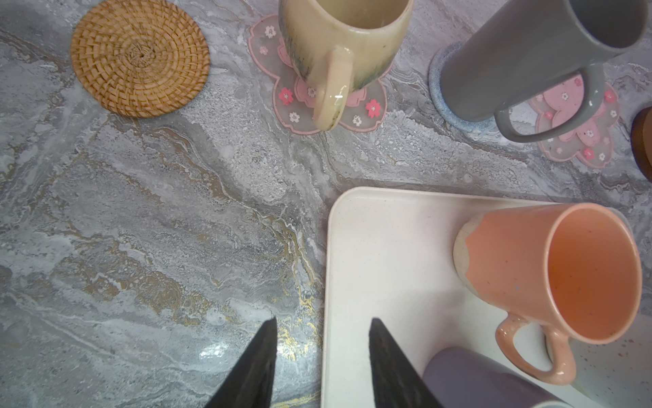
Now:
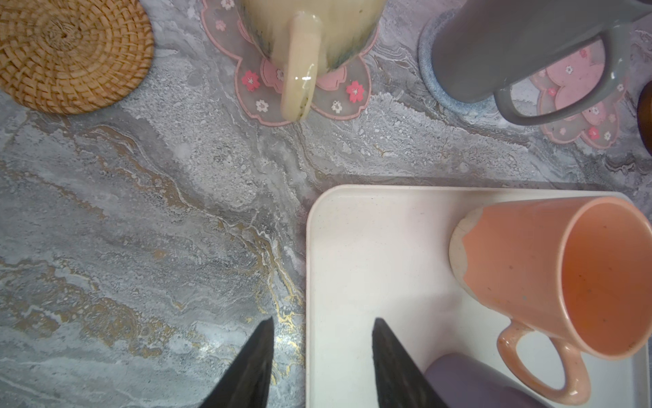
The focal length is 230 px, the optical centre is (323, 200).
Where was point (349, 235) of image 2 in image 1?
[364, 232]
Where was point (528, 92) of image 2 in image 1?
[527, 115]
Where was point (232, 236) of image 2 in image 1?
[263, 226]
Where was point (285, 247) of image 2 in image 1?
[308, 238]
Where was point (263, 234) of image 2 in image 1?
[290, 226]
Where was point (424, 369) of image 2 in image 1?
[426, 362]
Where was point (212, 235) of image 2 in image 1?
[247, 224]
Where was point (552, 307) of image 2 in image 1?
[540, 294]
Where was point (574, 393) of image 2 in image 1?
[560, 373]
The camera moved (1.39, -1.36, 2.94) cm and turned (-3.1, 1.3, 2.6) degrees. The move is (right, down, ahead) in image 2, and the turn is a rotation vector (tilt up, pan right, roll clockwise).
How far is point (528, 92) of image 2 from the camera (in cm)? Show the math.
Match in image 1: (527, 115)
Lens distortion: small, but non-square pixels can throw off triangulation
Depth by eye ≈ 25.7 cm
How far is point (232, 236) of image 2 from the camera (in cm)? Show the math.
Match in image 1: (263, 226)
Lens distortion: small
Corrected for the turn = (263, 226) rotated by (3.1, -1.3, -2.6) degrees = (259, 216)
Parallax in x = 259 - 232 = 27 px
Pixels from centre = 259 - 323 = -64 px
Depth = (focal length · move right - pixels from centre · move ahead) / parallax = (230 · 1.39 - (-64) · 2.94) / 27 = (319.7 - (-188.16)) / 27 = 507.86 / 27 = 18.8 cm
